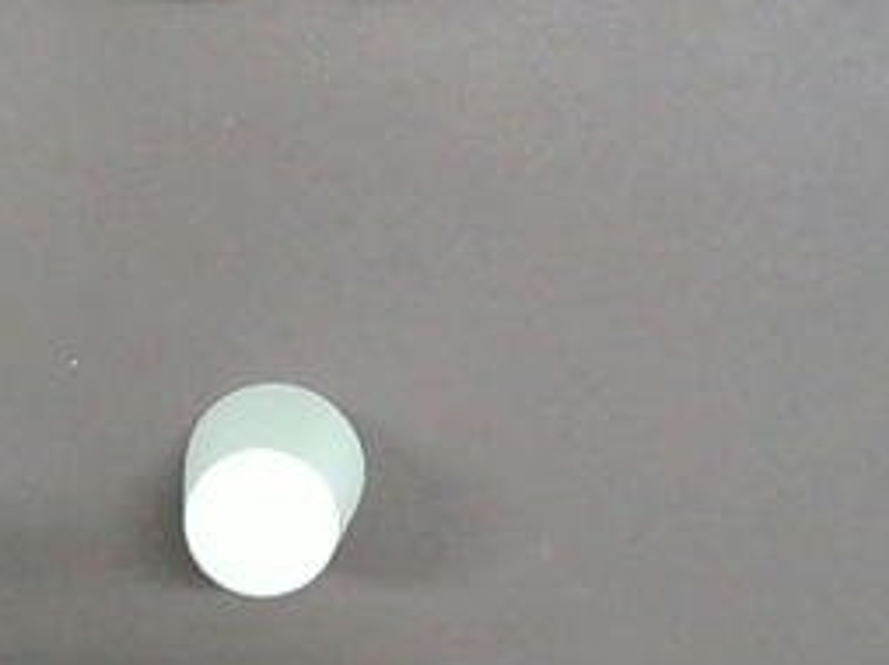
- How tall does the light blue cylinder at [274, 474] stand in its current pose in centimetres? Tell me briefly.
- Its top is 10.4 cm up.
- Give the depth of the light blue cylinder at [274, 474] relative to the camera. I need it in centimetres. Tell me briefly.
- That's 47.3 cm.
